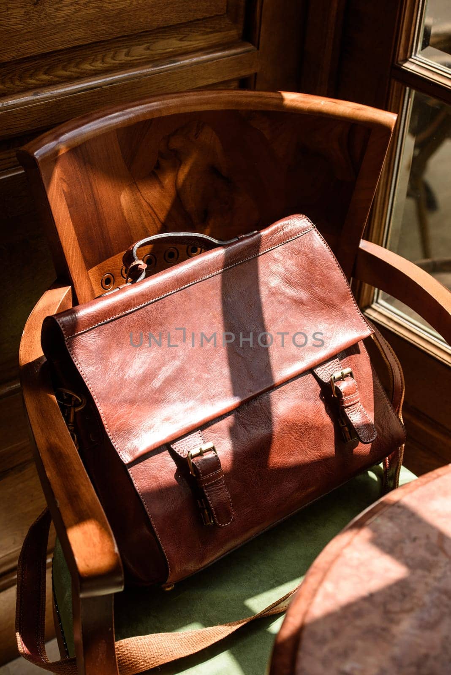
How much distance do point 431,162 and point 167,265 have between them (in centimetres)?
58

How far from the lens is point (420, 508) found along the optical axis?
598mm

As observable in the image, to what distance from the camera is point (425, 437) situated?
1.42 meters

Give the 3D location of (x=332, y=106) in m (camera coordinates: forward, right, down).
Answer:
(1.01, 0.17, -0.36)

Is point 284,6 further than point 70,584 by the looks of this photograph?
Yes

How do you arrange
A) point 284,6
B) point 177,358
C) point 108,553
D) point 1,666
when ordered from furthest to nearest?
point 1,666
point 284,6
point 177,358
point 108,553

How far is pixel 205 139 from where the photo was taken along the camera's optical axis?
1.02 metres

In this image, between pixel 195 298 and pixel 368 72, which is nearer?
pixel 195 298

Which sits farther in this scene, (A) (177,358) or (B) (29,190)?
(B) (29,190)

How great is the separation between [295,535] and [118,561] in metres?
0.39

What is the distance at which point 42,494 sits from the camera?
148 centimetres

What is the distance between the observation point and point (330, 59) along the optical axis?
1.26m

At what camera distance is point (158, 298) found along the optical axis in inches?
34.7

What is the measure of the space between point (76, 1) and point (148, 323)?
546 millimetres

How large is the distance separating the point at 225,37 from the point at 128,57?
0.67 ft

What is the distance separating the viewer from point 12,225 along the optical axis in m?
1.14

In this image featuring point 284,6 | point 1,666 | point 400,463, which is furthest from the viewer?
point 1,666

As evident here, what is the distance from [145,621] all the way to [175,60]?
0.93 metres

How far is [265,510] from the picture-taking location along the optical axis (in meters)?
0.91

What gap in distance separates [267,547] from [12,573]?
809 mm

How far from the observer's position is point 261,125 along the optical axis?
1.03 metres

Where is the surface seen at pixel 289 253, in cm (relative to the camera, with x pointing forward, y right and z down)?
(97, 10, -13)

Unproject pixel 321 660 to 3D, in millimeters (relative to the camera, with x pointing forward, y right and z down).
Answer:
(475, 70, 237)
